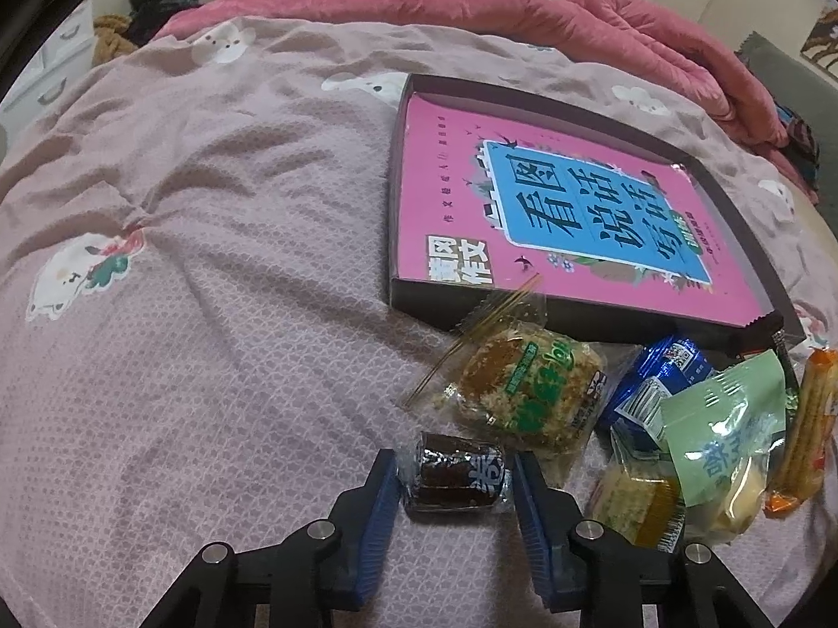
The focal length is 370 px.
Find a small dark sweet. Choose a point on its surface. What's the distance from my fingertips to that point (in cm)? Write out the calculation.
Where the fingertips would meet: pixel (459, 462), depth: about 13.1 cm
Small dark sweet: pixel (459, 474), depth: about 10.6 cm
Ahead = object depth - fingertip depth = 10.6 - 13.1 = -2.5 cm
Right of the fingertips: about 0.0 cm
Down from the fingertips: about -0.2 cm
Straight-line distance = sqrt(ahead^2 + right^2 + down^2) = sqrt((-2.5)^2 + 0.0^2 + (-0.2)^2) = 2.5 cm
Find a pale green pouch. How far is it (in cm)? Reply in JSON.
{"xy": [715, 419], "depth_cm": 10.7}
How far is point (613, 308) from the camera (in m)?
0.139
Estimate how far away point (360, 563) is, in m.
0.069
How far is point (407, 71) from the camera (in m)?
0.263
